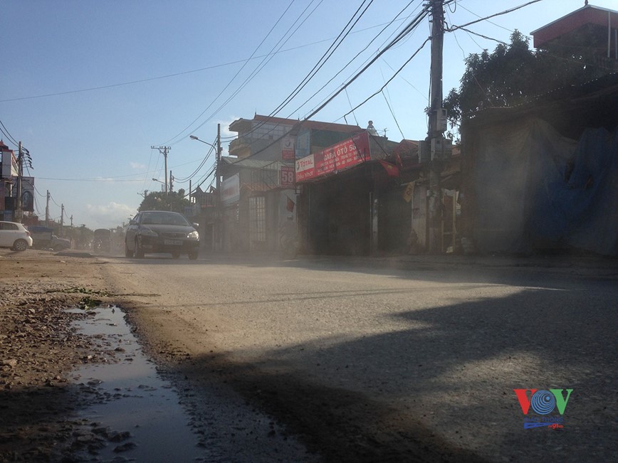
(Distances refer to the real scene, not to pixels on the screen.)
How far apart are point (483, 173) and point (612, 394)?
1296 cm

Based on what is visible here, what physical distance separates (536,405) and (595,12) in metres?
28.3

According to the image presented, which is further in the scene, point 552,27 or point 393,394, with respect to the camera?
point 552,27

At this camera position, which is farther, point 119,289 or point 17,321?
point 119,289

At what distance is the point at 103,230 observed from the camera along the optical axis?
55.9 meters

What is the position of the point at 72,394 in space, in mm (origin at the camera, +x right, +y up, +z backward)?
(-1205, -830, -2709)

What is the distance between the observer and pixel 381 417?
2.37 metres

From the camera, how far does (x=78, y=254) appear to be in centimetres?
2181

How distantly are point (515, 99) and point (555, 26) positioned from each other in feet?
29.1

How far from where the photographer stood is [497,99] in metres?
21.0

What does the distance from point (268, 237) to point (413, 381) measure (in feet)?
106

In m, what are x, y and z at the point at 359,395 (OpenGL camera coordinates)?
(0.25, -0.83, -2.68)

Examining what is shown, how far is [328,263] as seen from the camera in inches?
654

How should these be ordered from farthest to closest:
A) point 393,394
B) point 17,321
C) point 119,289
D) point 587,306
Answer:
point 119,289 > point 587,306 > point 17,321 > point 393,394

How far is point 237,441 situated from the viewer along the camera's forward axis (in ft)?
7.02

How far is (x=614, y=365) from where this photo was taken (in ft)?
10.5

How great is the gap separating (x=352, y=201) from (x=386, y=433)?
21.5 meters

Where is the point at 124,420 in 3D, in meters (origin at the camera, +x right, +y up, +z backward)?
(-0.83, -0.85, -2.39)

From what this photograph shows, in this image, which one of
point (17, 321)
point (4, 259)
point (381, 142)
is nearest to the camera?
point (17, 321)

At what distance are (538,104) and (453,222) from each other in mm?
5389

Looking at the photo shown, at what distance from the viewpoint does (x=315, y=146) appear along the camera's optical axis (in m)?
45.0

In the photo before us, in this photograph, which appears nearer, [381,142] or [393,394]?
[393,394]

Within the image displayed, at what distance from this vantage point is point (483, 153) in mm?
15062
